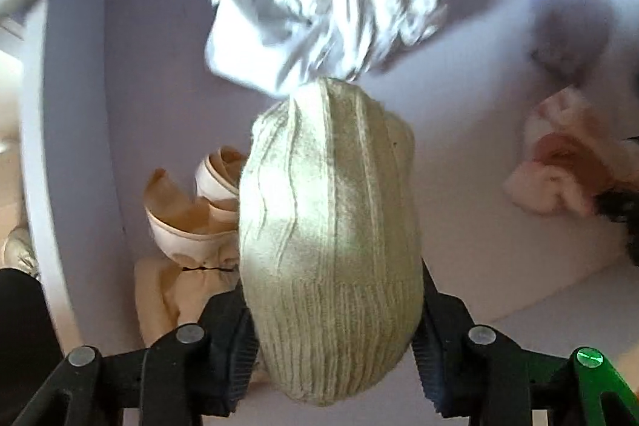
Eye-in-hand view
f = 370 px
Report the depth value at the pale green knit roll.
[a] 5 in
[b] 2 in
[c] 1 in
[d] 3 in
[d] 3 in
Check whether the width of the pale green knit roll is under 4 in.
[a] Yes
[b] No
[a] Yes
